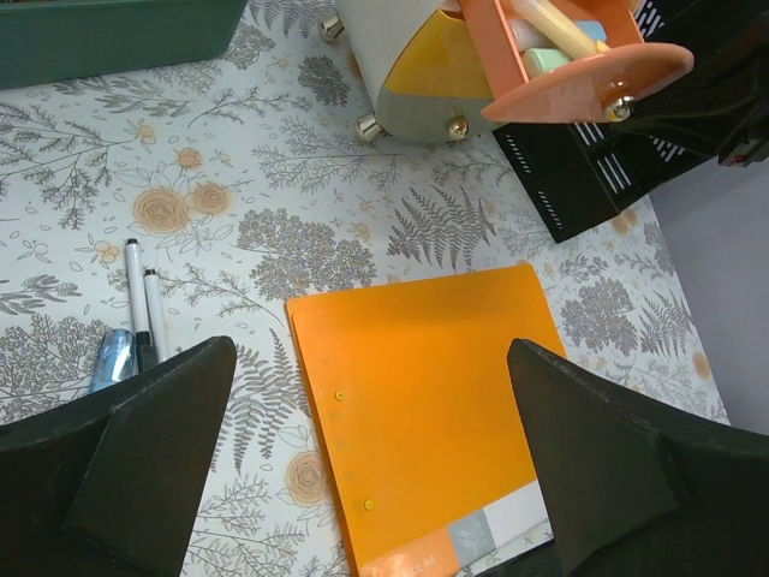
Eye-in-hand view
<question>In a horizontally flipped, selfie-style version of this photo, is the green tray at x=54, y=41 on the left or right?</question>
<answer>right</answer>
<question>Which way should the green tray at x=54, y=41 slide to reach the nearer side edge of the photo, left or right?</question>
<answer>left</answer>
